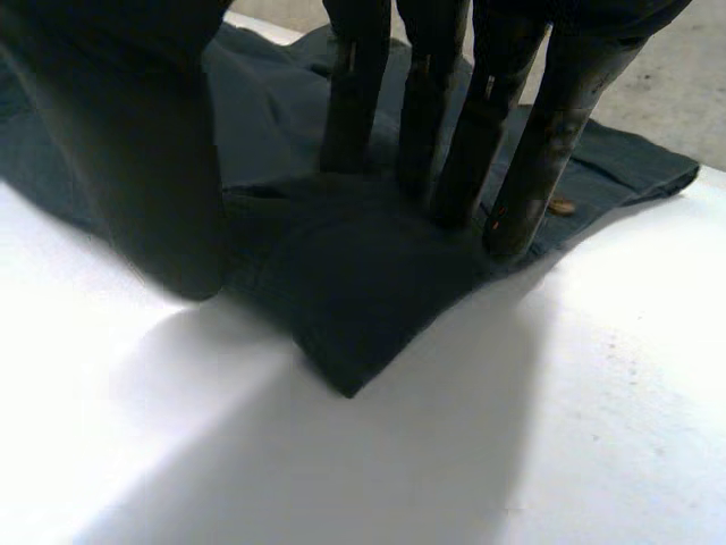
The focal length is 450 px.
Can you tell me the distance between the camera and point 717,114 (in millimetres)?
542

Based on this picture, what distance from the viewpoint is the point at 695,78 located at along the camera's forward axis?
1.776 feet

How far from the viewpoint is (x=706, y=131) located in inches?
21.78

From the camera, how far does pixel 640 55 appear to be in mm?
561

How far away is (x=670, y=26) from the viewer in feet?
1.760

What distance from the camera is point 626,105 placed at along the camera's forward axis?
0.587m

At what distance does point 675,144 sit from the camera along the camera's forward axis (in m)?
0.574
